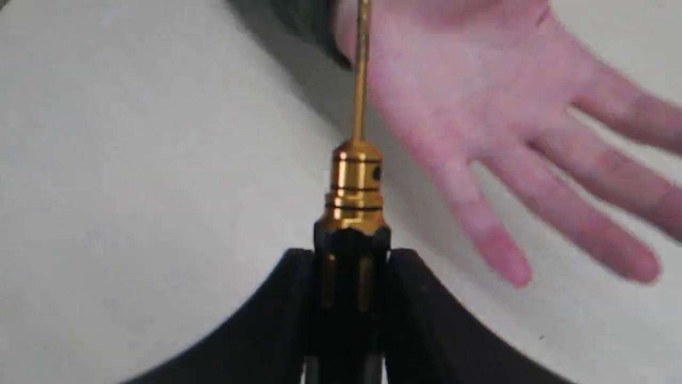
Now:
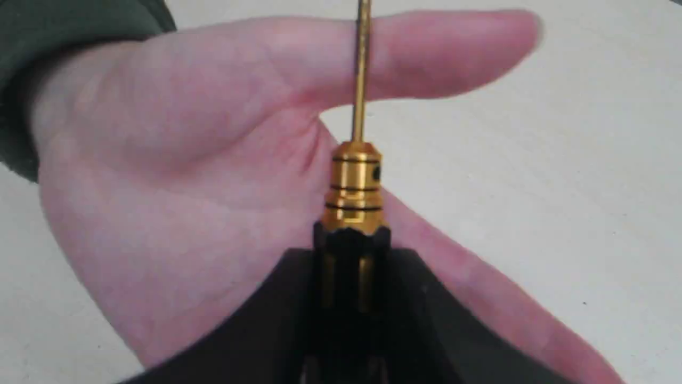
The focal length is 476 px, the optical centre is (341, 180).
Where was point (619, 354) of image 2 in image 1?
out of view
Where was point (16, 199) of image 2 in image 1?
[244, 93]
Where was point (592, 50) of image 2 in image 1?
out of view
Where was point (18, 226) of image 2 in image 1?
[243, 111]
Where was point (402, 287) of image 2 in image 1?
on the gripper
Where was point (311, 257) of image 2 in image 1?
on the gripper
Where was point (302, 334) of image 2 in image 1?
on the gripper
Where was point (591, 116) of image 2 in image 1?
out of view
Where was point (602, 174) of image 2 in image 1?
out of view
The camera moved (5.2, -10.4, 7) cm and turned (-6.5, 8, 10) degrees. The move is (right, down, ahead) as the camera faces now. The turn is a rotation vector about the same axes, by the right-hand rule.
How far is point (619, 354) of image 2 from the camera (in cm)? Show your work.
In image 1: out of view, so can't triangulate
Estimated depth: about 25.6 cm
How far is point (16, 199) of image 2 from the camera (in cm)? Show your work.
In image 1: (244, 93)
Lens distortion: small
With the camera's turn undone = (244, 93) rotated by (6.5, -8, -10) degrees = (149, 57)
Disparity in y = 57 - 199 = -142 px
Pixels from centre = 57 - 180 = -123 px
Depth = (focal length * move down - pixels from centre * move ahead) / disparity = (476 * (-10.4) - (-123) * 7) / (-142) = (-4950.4 - (-861)) / (-142) = -4089.4 / (-142) = 28.8 cm
